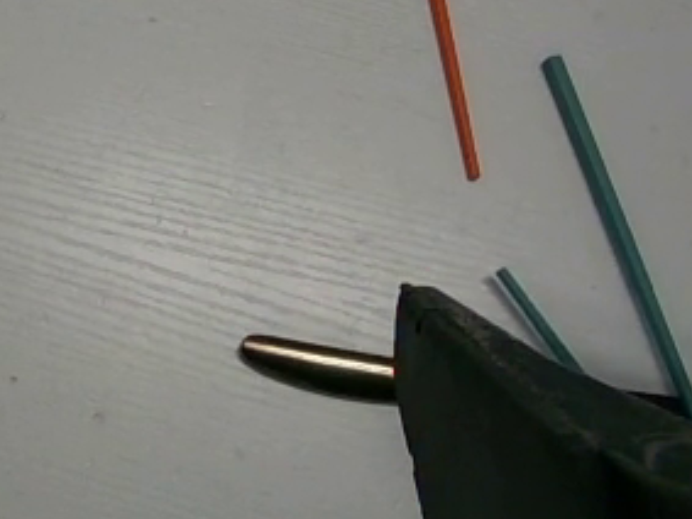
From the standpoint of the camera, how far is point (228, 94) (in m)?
0.388

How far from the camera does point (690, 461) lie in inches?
3.45

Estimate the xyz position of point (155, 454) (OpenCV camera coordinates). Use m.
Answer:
(-0.070, 0.072, 0.352)

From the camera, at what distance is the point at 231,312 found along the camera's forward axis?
0.370 meters

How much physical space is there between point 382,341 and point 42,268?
13.4 centimetres

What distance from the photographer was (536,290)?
15.78 inches

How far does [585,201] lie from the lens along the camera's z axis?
0.414m

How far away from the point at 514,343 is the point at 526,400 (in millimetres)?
20

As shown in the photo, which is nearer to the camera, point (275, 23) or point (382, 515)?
point (382, 515)

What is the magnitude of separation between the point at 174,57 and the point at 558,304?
0.182m

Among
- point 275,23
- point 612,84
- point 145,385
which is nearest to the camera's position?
point 145,385

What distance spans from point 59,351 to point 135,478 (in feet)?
0.179

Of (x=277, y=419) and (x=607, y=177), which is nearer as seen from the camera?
(x=277, y=419)

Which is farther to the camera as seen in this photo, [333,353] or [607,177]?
[607,177]

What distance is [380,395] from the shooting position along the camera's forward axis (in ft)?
1.233

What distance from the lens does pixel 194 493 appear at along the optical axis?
35.3cm

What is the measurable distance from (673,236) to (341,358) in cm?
14.8

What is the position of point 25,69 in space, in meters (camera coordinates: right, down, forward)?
(-0.129, -0.077, 0.370)

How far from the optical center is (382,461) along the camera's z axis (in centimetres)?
37.2

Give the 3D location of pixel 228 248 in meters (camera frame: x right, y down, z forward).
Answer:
(-0.046, -0.004, 0.375)

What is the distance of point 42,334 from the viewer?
35.1cm

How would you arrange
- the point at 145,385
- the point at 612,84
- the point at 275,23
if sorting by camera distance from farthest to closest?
the point at 612,84 → the point at 275,23 → the point at 145,385

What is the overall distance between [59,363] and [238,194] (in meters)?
0.096
